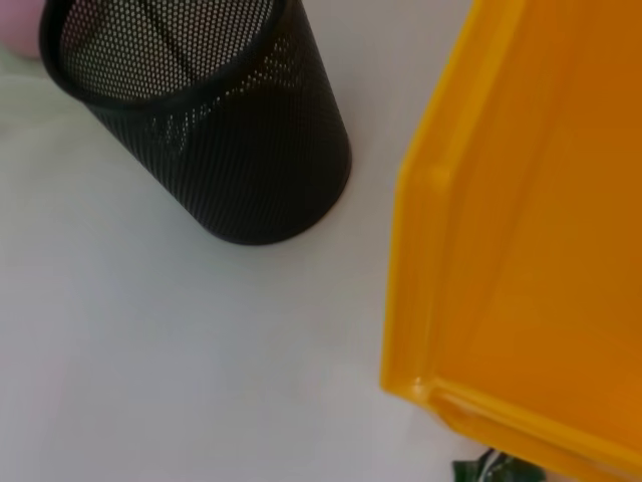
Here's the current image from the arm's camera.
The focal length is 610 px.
> distance from camera to the pen holder at <202, 132>? Report lengths in cm. Round it.
About 19 centimetres
> What is the true 3D distance from the spot at pixel <38, 335> to the pen holder at <202, 132>? Report lengths in cm. Round it.
About 14 centimetres
> What depth would a depth sensor at the camera report for the spot at pixel <455, 394>? Report lengths in cm. Round it.
About 16 centimetres
> What's the distance between the spot at pixel <561, 352> and the spot at pixel <50, 348>? Report lengths in cm. Round it.
About 21 centimetres
